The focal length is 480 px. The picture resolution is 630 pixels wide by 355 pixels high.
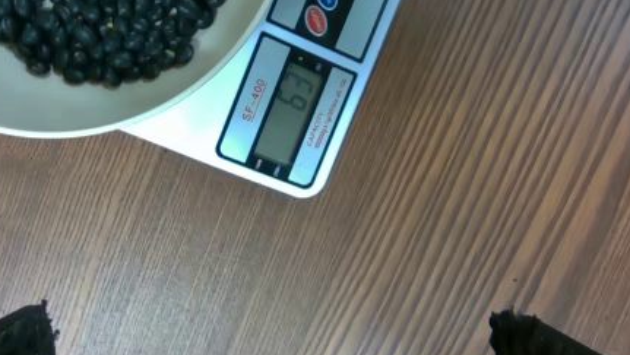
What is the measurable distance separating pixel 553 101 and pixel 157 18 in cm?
22.7

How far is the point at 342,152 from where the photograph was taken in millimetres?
275

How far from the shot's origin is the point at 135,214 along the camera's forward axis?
0.265 m

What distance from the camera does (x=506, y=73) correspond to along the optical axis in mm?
281

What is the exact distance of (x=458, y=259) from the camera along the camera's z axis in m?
0.292

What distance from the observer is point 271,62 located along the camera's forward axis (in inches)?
9.60

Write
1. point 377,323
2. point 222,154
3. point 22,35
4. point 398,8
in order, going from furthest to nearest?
point 377,323 > point 398,8 > point 222,154 > point 22,35

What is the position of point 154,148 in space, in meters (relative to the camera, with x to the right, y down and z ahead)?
(-0.091, -0.016, 0.262)

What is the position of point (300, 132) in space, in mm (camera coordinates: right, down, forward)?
(-8, -24, 254)

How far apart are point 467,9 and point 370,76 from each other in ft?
0.220

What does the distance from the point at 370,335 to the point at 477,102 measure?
0.499ft

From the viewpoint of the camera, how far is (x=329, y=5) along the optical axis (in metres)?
0.246

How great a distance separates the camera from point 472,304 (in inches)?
11.70

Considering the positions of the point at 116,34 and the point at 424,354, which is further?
the point at 424,354

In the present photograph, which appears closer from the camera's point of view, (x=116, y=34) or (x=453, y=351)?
(x=116, y=34)

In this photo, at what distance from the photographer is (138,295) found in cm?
27.2

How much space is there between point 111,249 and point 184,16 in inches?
5.49

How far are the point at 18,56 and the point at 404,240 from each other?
0.224 meters

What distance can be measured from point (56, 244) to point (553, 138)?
297 mm

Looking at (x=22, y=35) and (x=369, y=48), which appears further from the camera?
(x=369, y=48)

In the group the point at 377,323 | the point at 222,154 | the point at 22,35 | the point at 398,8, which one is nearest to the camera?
the point at 22,35

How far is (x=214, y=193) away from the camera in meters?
0.270

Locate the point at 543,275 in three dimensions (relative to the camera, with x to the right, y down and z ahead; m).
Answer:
(0.139, 0.060, 0.300)
